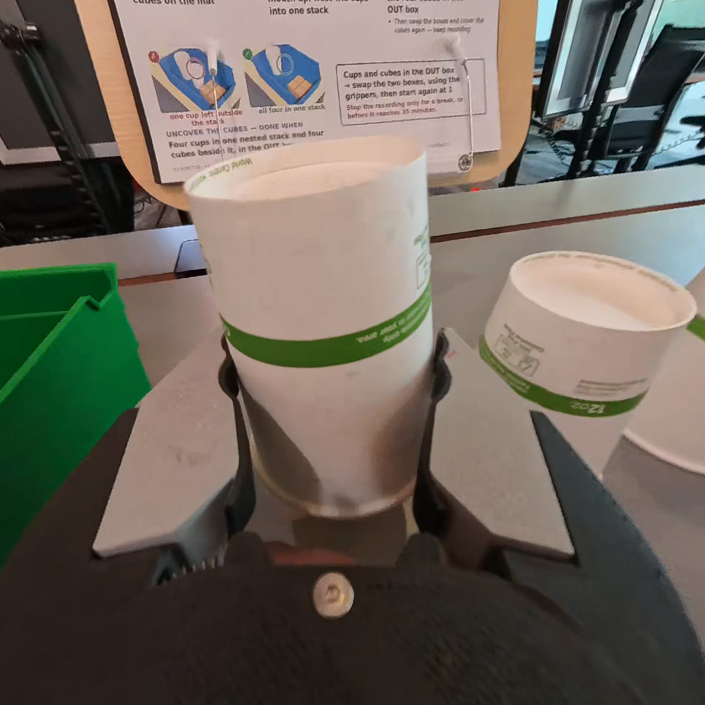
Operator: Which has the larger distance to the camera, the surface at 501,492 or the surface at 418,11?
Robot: The surface at 418,11.
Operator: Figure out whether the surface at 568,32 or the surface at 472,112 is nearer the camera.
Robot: The surface at 472,112.
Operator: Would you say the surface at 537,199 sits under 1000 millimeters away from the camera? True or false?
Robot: True.
